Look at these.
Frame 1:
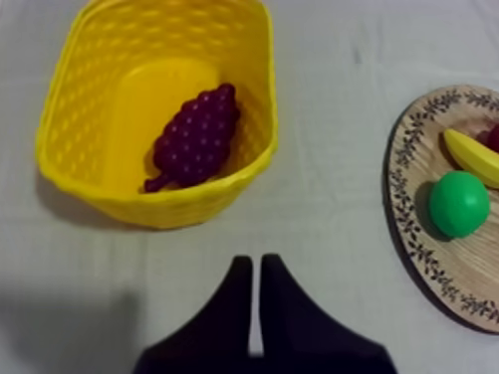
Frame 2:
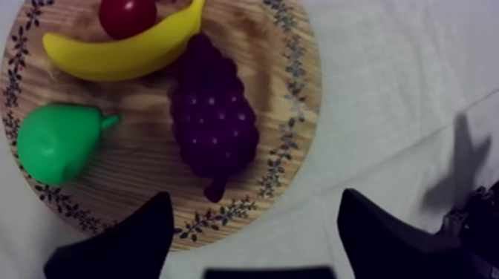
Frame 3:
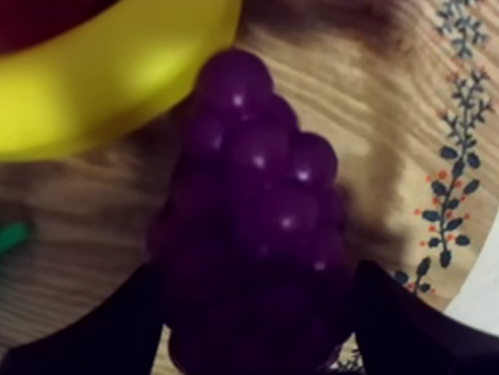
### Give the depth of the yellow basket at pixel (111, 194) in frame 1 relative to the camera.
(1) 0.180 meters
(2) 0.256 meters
(2) 0.256 meters

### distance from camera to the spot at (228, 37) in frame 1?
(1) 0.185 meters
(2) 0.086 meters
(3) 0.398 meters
(3) 0.398 meters

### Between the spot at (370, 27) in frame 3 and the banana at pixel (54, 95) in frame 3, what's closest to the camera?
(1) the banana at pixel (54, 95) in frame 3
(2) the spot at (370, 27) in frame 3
(1) the banana at pixel (54, 95) in frame 3

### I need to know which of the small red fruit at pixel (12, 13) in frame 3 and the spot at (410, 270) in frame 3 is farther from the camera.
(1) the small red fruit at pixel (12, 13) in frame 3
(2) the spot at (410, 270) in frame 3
(2) the spot at (410, 270) in frame 3

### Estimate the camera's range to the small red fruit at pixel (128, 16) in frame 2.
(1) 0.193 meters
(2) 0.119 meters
(1) 0.193 meters

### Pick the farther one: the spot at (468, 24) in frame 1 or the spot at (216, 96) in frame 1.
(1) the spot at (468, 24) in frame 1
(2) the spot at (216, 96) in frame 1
(1) the spot at (468, 24) in frame 1

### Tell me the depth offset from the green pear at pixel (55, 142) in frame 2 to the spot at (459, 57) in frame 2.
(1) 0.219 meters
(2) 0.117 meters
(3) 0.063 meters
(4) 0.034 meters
(2) 0.117 meters

